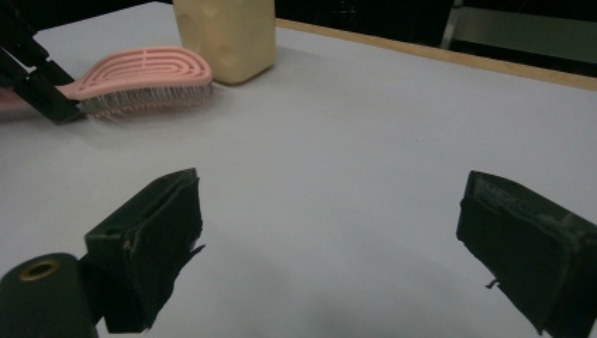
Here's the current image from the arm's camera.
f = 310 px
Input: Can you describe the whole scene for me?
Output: A pale table with a wooden edge fills most of the view, with the dark jaws of a gripper open in the foreground. At the upper left, another dark gripper seems to be holding a pink hairbrush, next to a cream-yellow container with a dimpled surface. The background beyond the table is dark.
Input: Quick question, how long is the pink hairbrush seen at (144, 75)? Reply in plain English.
Output: I'd put the pink hairbrush seen at (144, 75) at 12.9 centimeters.
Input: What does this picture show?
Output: It shows a gripper's open dark jaws over a pale table, with a pink hairbrush and a cream-yellow container near the far left.
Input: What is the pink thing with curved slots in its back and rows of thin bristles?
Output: It is a hairbrush.
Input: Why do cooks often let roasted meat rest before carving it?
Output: Resting helps the meat keep more of its juices when it is cut.
